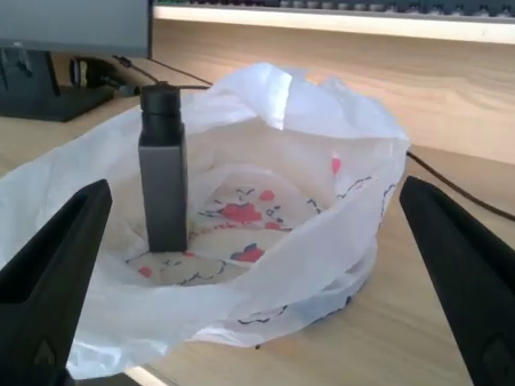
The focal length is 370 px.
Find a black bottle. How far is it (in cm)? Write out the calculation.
Pixel: (162, 161)
Opposite edges: (158, 84), (167, 251)
Size in the image = √((167 − 158)² + (251 − 84)²) = 167 px
True size ≈ 13.6 cm
Distance from the camera = focal length × true size ÷ size in the image = 370 × 13.6 ÷ 167 = 30.1 cm
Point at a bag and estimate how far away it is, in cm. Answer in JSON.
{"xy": [297, 143], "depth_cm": 36.1}
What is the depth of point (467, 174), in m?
0.459
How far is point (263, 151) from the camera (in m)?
0.380
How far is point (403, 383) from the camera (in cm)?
21.6
